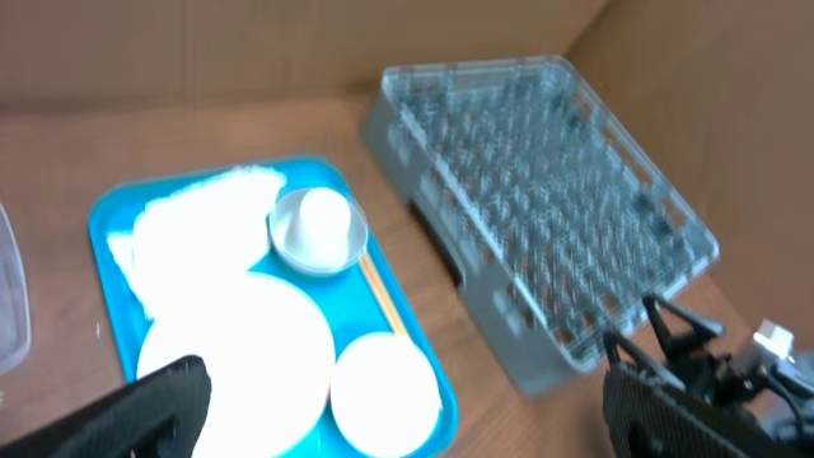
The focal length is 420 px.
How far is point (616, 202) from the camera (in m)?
0.785
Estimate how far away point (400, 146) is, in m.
0.612
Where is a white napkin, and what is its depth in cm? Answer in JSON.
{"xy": [196, 239], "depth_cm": 44.4}
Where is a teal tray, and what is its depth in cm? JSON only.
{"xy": [358, 319], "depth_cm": 51.1}
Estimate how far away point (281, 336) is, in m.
0.458
